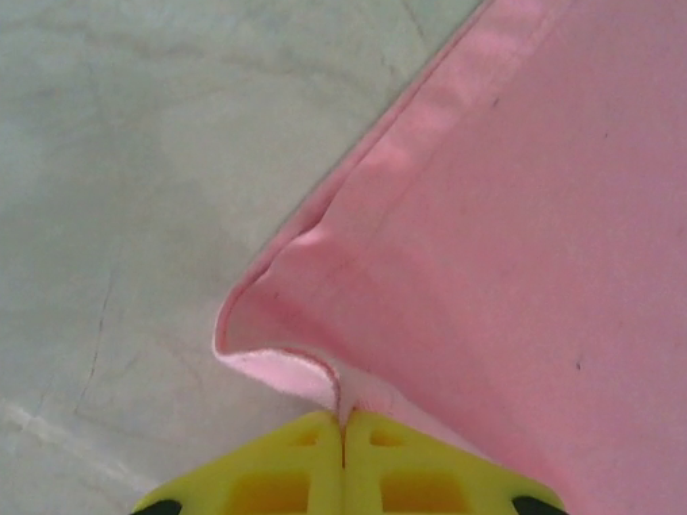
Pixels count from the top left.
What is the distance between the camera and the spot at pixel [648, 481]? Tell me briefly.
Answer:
It's roughly 262 mm from the lens.
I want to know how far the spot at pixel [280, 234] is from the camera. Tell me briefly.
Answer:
Depth: 154 mm.
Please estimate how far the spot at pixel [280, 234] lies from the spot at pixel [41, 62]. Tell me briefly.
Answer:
Estimated: 73 mm.
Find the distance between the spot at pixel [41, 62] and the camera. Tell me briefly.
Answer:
The spot at pixel [41, 62] sits about 121 mm away.
